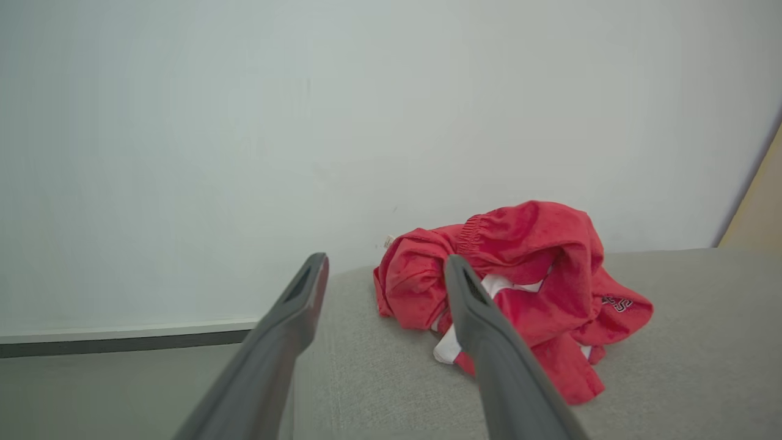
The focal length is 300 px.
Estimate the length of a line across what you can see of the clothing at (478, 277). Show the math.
Real span ≈ 26.1 cm
Opposite edges: (386, 250), (642, 327)
Apparent span = √((642 - 386)² + (327 - 250)²) = 267 px
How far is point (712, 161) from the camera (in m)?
0.85
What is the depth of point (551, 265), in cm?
25.6
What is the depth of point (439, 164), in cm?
66.3
